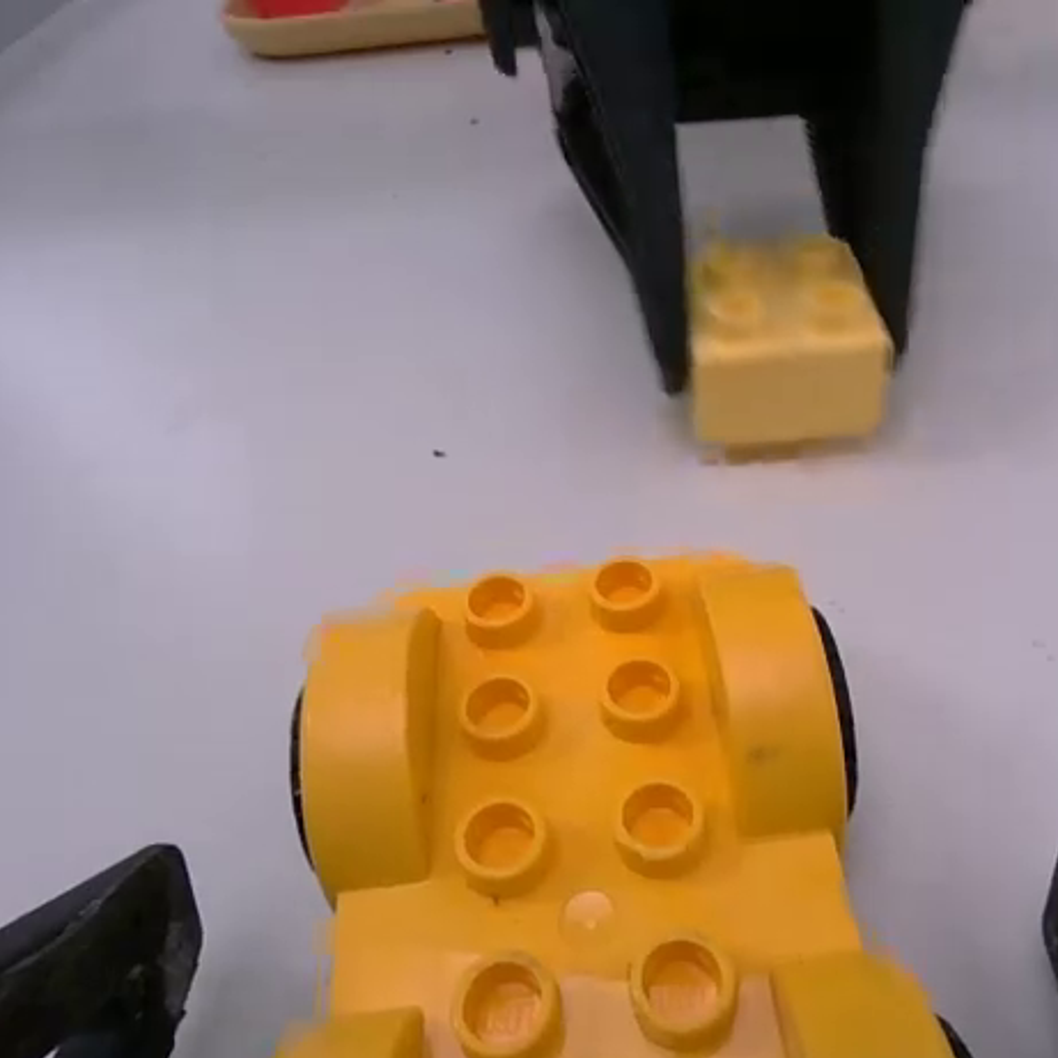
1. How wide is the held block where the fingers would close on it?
3.3 cm
